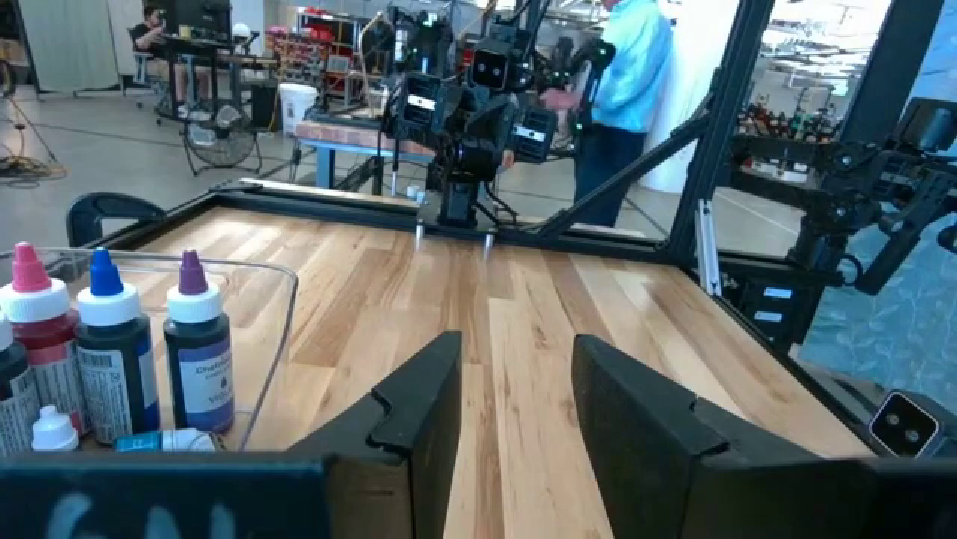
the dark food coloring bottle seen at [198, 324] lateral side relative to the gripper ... left
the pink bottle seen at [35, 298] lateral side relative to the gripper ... left
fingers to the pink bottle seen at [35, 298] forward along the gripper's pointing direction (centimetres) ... 13
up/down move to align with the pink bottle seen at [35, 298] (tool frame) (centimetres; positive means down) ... 4
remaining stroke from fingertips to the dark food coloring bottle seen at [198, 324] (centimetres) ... 16
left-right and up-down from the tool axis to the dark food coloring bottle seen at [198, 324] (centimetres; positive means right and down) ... -18, 7
